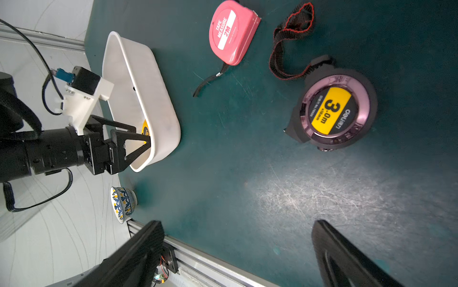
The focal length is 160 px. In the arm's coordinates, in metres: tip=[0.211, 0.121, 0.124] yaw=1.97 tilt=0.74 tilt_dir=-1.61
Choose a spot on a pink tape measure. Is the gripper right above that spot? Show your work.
Pink tape measure: at (234, 24)
Spot straight below the gripper: (302, 174)
Gap right in the image ≈ -0.082 m
Gap up in the image ≈ 0.160 m
Image right, in the arm's axes = (cos(yaw), sin(yaw)) = (cos(1.97), sin(1.97)) = (-0.389, 0.921)
Image up, in the arm's axes = (-sin(yaw), cos(yaw)) = (-0.921, -0.389)
Move = gap right · image right + gap up · image up = -0.082 · (-0.389, 0.921) + 0.160 · (-0.921, -0.389) = (-0.115, -0.138) m
New position = tip + move = (0.211, 0.121) + (-0.115, -0.138) = (0.096, -0.017) m
Distance to move = √((-0.115)² + (-0.138)²) = 0.180 m
Lined up (within 0.02 m)? 0.180 ≥ 0.02, so no
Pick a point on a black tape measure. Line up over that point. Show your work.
Black tape measure: at (333, 117)
Spot straight below the gripper: (302, 174)
Gap right in the image ≈ 0.029 m
Gap up in the image ≈ 0.063 m
Image right, in the arm's axes = (cos(yaw), sin(yaw)) = (cos(1.97), sin(1.97)) = (-0.389, 0.921)
Image up, in the arm's axes = (-sin(yaw), cos(yaw)) = (-0.921, -0.389)
Move = gap right · image right + gap up · image up = 0.029 · (-0.389, 0.921) + 0.063 · (-0.921, -0.389) = (-0.069, 0.002) m
New position = tip + move = (0.211, 0.121) + (-0.069, 0.002) = (0.142, 0.123) m
Distance to move = √((-0.069)² + 0.002²) = 0.069 m
Lined up to begin with (within 0.02 m)? 0.069 ≥ 0.02, so no
